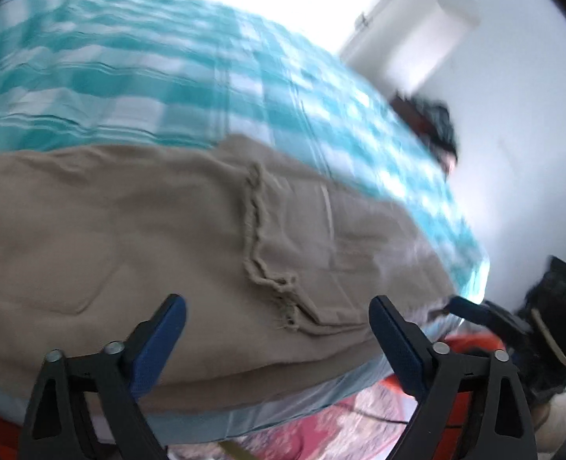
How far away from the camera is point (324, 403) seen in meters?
0.201

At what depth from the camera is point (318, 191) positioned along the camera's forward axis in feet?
0.957

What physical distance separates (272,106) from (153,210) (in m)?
0.313

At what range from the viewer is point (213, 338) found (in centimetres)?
15.0

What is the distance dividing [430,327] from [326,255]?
0.736 ft

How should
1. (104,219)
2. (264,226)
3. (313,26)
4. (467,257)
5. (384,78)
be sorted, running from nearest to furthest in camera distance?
(104,219) → (264,226) → (467,257) → (313,26) → (384,78)

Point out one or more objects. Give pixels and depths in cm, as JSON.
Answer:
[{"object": "teal-and-white checked bedspread", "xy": [122, 76], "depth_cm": 25.7}]

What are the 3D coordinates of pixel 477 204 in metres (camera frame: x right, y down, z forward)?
(1.581, -0.204, 1.495)

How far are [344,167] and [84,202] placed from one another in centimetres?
38.9

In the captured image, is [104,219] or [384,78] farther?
[384,78]

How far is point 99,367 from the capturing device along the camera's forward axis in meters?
0.052

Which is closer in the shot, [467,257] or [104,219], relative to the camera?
[104,219]

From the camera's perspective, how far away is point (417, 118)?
158.3cm

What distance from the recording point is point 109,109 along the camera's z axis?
0.224 m

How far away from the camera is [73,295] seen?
0.108m

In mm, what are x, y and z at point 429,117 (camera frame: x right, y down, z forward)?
(1264, -957, 1639)

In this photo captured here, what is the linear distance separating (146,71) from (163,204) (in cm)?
28.2

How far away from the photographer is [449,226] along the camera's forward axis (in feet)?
1.891
